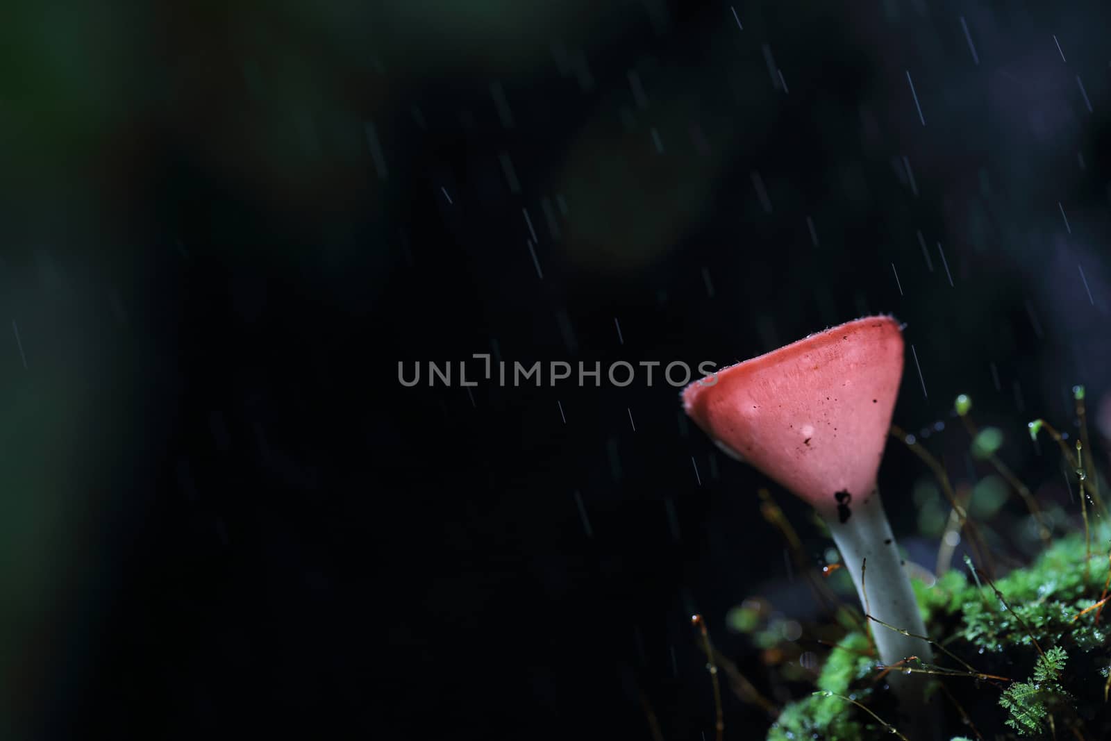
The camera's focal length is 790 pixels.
- How far does the pink cup mushroom extend at its longest?
- I'd put the pink cup mushroom at 0.038 m.
